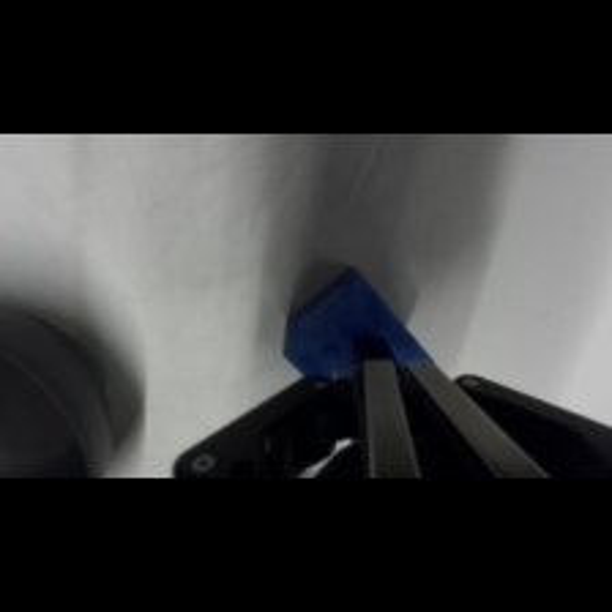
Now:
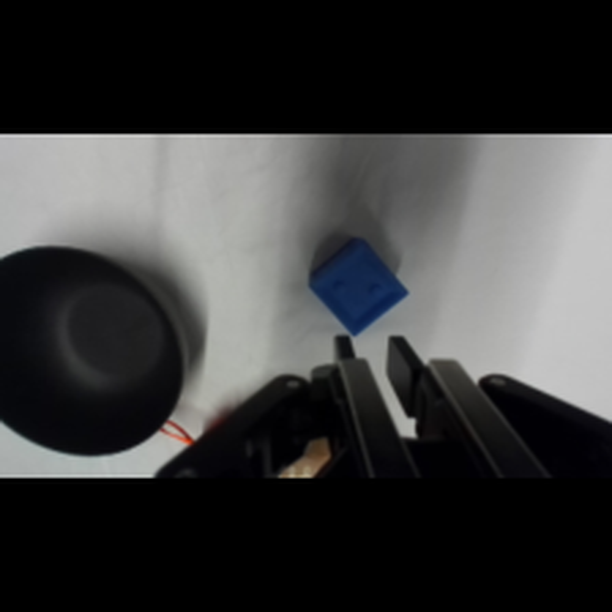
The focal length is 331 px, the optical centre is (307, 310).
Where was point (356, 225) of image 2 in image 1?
[352, 253]
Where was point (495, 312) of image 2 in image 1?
[537, 369]
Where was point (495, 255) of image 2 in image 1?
[543, 295]
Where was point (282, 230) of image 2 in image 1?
[247, 260]
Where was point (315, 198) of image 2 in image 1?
[294, 214]
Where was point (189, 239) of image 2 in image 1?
[113, 270]
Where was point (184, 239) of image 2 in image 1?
[105, 270]
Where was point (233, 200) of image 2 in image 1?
[174, 216]
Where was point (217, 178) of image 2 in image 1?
[148, 184]
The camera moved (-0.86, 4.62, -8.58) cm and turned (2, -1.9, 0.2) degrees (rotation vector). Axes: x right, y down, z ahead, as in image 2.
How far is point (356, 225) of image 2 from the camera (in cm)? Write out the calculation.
Same point in image 1: (352, 253)
Lens distortion: small
Corrected for the turn = (352, 253) rotated by (-2, 1.9, -0.2) degrees = (363, 264)
Parallax in y = 264 - 225 = 39 px
Pixels from centre = 264 - 310 = -46 px
Depth = (focal length · move down - pixels from centre · move ahead) / parallax = (331 · 4.62 - (-46) · (-8.58)) / 39 = (1529.22 - 394.68) / 39 = 1134.54 / 39 = 29.1 cm
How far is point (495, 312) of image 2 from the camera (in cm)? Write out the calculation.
Same point in image 1: (537, 369)
Lens distortion: small
Corrected for the turn = (537, 369) rotated by (-2, 1.9, -0.2) degrees = (556, 382)
Parallax in y = 382 - 312 = 70 px
Pixels from centre = 382 - 310 = 72 px
Depth = (focal length · move down - pixels from centre · move ahead) / parallax = (331 · 4.62 - 72 · (-8.58)) / 70 = (1529.22 - (-617.76)) / 70 = 2146.98 / 70 = 30.7 cm
